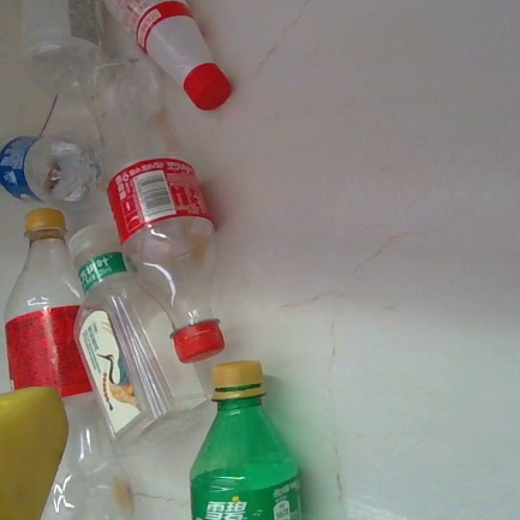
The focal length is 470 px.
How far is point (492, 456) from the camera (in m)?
0.233
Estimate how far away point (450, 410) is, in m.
0.246
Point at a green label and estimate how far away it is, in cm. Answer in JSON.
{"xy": [270, 508], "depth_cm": 24.2}
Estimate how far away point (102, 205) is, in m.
0.402
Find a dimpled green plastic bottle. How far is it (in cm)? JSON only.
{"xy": [244, 474], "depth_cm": 24.5}
